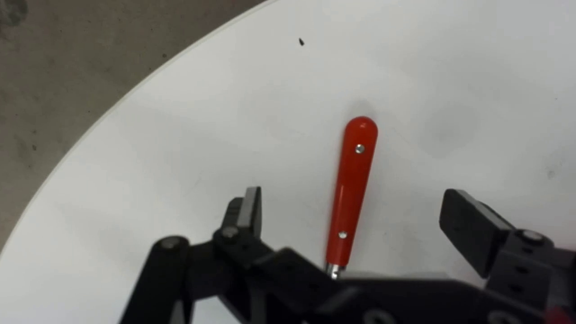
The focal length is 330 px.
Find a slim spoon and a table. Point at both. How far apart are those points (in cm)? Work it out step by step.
Slim spoon: at (352, 191), depth: about 18.2 cm
Table: at (251, 126), depth: about 19.3 cm
Offset across the image: about 6.8 cm
Depth offset = 19.3 - 18.2 = 1.1 cm
Straight-line distance = sqrt(offset across the image^2 + depth offset^2) = sqrt(6.8^2 + 1.1^2) = 6.9 cm
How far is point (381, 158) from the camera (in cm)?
18.7
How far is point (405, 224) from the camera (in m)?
0.19
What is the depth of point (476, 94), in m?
0.17
